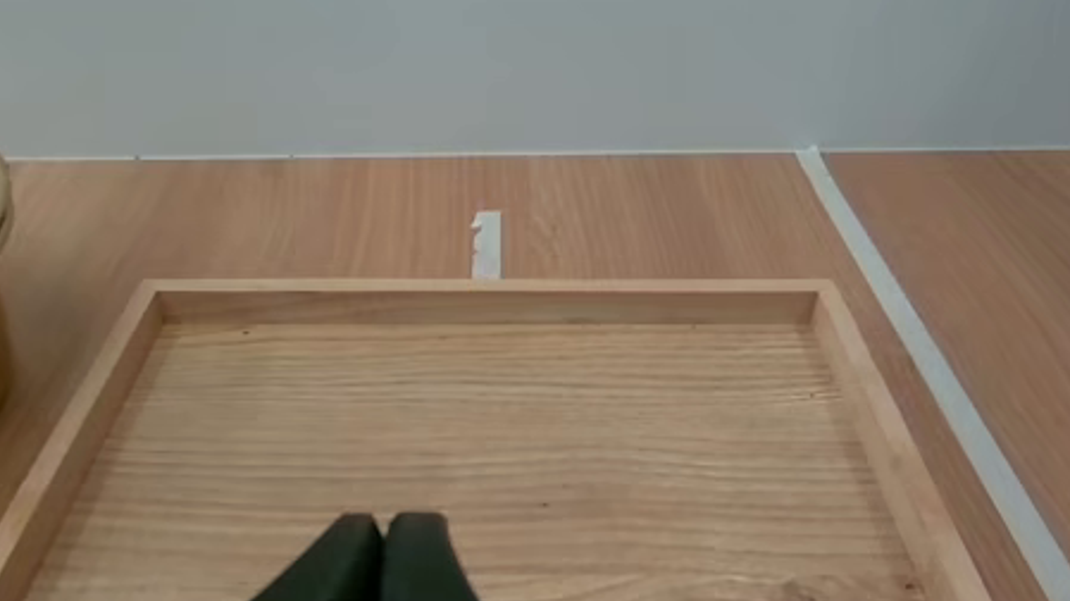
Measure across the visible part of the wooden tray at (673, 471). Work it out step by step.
Physical size ≈ 26.0 cm
Edge pixels: (18, 496), (941, 502)
Size in pixels = sqrt((941 - 18)^2 + (502 - 496)^2) = 923 px
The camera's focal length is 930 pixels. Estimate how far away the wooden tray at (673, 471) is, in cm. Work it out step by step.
Depth = focal length * physical size / size in pixels = 930 * 26.0 / 923 = 26.2 cm
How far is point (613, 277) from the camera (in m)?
0.390
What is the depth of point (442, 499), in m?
0.279
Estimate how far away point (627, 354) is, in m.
0.333
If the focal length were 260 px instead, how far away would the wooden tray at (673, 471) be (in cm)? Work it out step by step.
Depth = focal length * physical size / size in pixels = 260 * 26.0 / 923 = 7.3 cm
